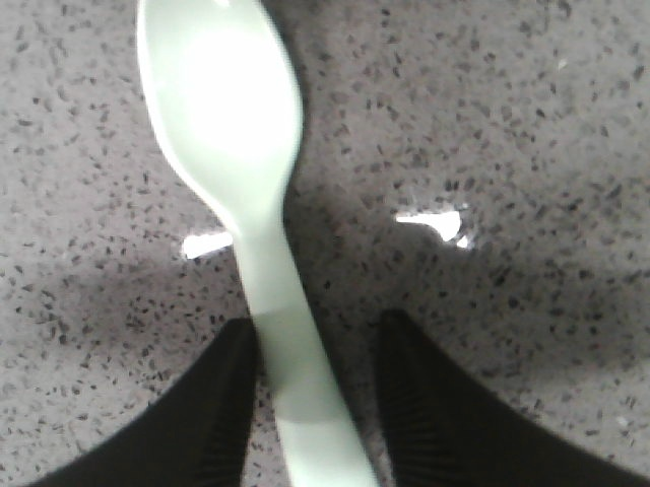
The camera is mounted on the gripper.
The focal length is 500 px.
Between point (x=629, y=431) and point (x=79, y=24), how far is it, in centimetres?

Approximately 15.9 centimetres

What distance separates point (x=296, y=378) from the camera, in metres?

Approximately 0.116 metres

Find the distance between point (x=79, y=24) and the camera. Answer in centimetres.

Approximately 11.2 centimetres

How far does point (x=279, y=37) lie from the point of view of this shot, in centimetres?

Approximately 10.7 centimetres

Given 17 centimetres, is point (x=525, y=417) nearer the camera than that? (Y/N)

Y

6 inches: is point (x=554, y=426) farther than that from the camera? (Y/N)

N

